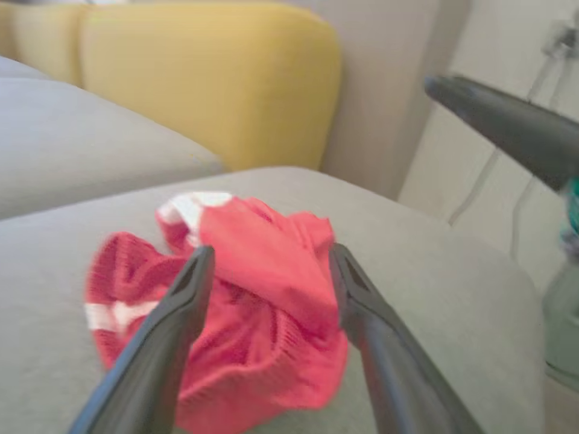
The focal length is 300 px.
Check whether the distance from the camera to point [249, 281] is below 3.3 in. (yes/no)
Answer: no
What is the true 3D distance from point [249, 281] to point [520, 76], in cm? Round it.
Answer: approx. 101 cm
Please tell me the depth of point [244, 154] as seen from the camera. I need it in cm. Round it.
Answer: approx. 72 cm
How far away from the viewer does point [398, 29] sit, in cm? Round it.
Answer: approx. 73 cm
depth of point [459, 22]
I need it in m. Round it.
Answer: approx. 0.81 m
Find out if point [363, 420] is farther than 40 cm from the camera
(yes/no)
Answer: no
